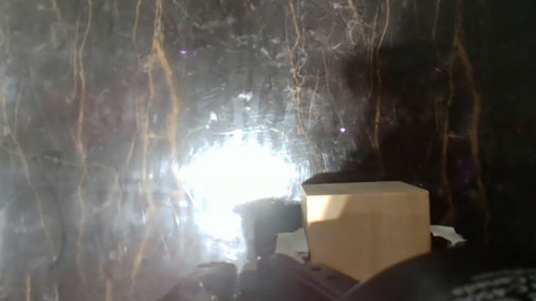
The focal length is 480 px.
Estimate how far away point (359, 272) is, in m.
0.178
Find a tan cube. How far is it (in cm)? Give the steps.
Location: (368, 226)
Edges: (306, 233), (429, 229)
Span in the image = sqrt((429 - 306)**2 + (233 - 229)**2) = 123 px
Actual span ~ 4.5 cm
Distance from the camera = focal length * actual span / span in the image = 480 * 4.5 / 123 = 17.6 cm
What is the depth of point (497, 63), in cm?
23.6
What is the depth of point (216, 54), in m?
0.240
